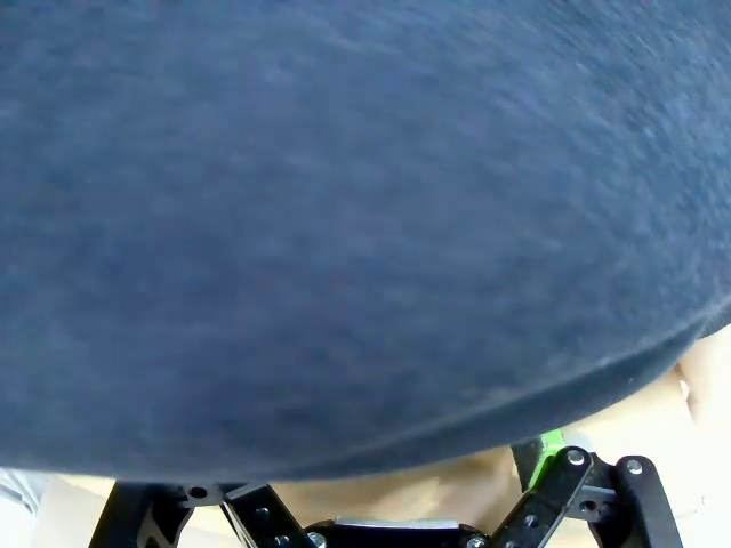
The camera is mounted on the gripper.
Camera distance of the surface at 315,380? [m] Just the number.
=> 0.074
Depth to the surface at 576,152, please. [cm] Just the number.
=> 8.2
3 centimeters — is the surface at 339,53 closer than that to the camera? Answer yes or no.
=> no
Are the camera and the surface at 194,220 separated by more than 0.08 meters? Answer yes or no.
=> no
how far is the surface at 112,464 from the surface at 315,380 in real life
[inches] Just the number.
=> 1.8
